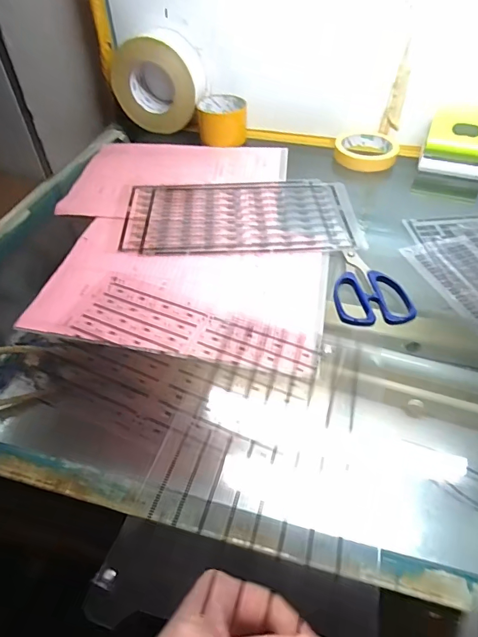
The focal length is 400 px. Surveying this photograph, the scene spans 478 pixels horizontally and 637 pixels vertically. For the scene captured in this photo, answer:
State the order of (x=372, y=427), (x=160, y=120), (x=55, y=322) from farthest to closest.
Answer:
(x=160, y=120)
(x=372, y=427)
(x=55, y=322)

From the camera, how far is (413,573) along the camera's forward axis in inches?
10.49

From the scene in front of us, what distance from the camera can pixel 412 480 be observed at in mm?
488

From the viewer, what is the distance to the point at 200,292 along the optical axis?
0.43m

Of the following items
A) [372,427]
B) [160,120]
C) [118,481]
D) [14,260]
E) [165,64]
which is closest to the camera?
[118,481]

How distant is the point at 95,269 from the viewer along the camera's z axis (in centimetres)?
46.0

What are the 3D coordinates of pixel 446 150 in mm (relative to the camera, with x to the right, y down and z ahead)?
(311, -251, 600)

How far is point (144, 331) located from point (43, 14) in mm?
690

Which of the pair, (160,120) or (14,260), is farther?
(160,120)

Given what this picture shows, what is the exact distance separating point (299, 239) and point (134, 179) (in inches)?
10.96

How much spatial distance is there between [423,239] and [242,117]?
1.187 feet

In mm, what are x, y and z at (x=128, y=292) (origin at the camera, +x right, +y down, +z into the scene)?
(-121, -28, 438)

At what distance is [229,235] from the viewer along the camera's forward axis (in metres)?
0.51

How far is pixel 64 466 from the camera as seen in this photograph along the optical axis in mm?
313

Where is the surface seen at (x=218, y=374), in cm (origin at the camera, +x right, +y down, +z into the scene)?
(-1.8, 5.1, 36.0)

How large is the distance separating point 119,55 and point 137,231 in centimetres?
33.9

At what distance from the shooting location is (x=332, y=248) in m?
0.48

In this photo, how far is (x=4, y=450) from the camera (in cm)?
32.0

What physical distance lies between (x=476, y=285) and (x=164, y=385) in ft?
1.15

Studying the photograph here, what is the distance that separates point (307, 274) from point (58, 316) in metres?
0.27

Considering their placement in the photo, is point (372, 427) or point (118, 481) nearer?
point (118, 481)

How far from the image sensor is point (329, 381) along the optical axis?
356 mm
